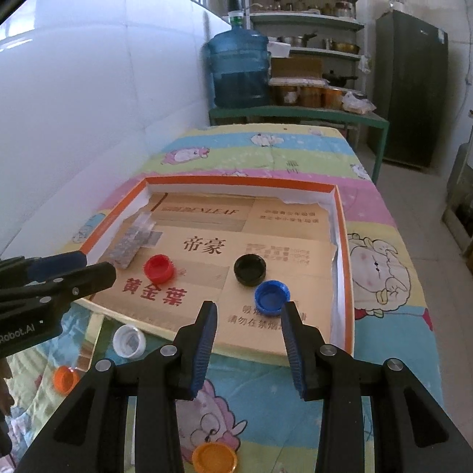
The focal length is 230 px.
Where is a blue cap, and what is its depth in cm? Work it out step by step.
Location: (271, 297)
Edge pixels: (272, 279), (272, 316)
Size in pixels = 316 - 279 = 37 px
Real size: about 3.2 cm
Distance = focal length * real size / size in pixels = 230 * 3.2 / 37 = 19.9 cm
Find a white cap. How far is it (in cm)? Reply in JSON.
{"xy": [129, 341], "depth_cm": 16.6}
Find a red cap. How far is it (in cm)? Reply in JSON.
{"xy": [159, 268], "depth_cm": 22.2}
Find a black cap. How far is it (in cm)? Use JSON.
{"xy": [250, 268], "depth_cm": 21.0}
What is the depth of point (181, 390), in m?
0.062
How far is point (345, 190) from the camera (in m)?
0.332
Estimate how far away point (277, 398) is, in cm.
13.8
